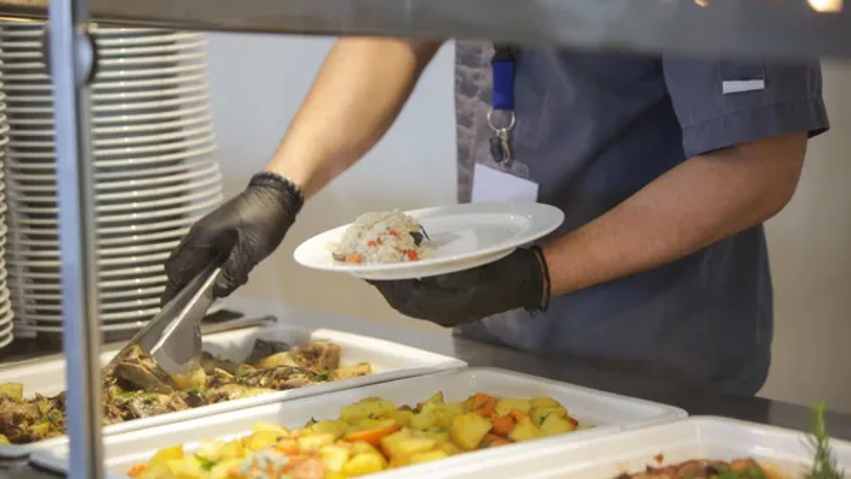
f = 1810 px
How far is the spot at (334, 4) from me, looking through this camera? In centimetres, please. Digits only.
121.9

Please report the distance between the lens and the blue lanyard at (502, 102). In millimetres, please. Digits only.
2047

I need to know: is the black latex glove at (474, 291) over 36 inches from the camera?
Yes.

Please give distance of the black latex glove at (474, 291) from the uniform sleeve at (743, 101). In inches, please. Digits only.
12.7

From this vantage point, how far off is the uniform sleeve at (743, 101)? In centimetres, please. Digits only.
176.9

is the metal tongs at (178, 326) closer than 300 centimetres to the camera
Yes.

